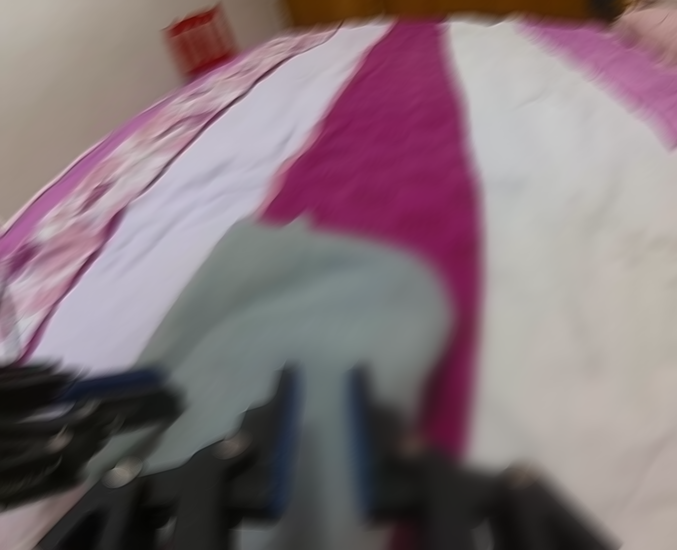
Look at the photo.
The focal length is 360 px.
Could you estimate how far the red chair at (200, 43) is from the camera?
1880mm
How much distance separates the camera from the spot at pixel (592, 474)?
124mm
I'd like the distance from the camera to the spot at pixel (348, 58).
689mm
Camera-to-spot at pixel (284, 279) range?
203mm
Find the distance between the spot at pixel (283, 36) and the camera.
1210mm
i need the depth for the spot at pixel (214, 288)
213mm
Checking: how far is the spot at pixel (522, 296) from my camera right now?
204mm
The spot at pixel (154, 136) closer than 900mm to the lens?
yes
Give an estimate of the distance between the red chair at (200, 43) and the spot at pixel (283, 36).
1102mm
